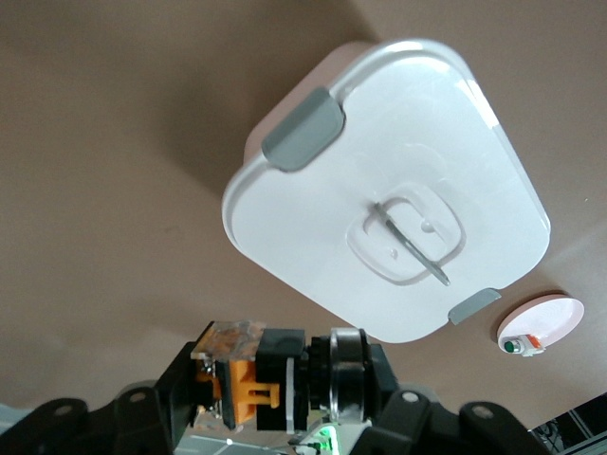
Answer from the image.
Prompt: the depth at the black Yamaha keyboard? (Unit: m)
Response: Not in view

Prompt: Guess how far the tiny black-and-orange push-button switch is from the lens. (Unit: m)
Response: 0.130

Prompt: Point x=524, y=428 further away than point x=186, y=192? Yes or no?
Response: No

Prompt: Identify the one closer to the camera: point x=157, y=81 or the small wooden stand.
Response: Not found

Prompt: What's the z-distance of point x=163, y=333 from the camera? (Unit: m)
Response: 0.607

